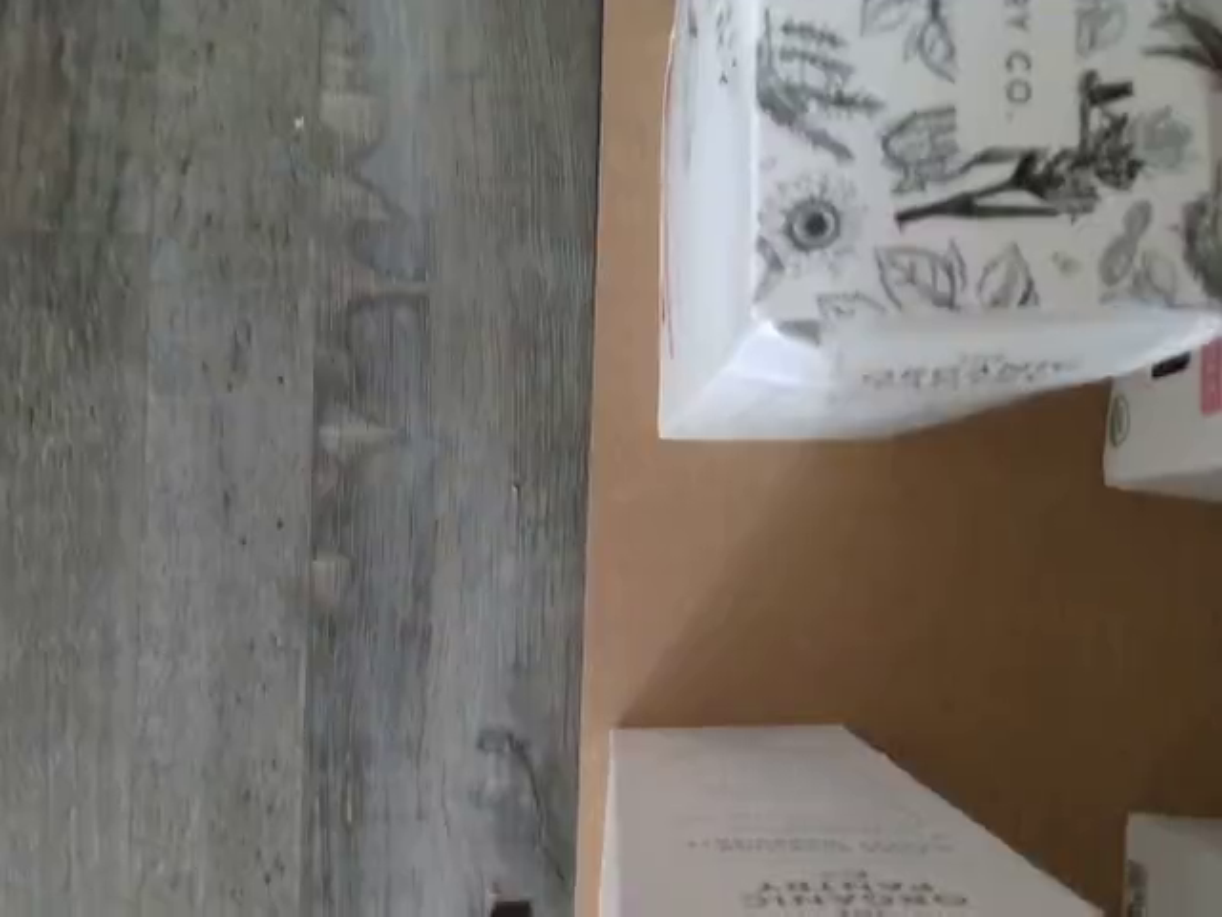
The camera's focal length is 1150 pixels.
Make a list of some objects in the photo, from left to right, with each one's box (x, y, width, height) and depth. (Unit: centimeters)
- brown cardboard sheet: [579, 0, 643, 917]; 32.1 cm
- white printed box: [600, 728, 500, 189]; 20.5 cm
- white printed box: [661, 0, 561, 439]; 14.1 cm
- white printed box: [1106, 342, 116, 159]; 28.8 cm

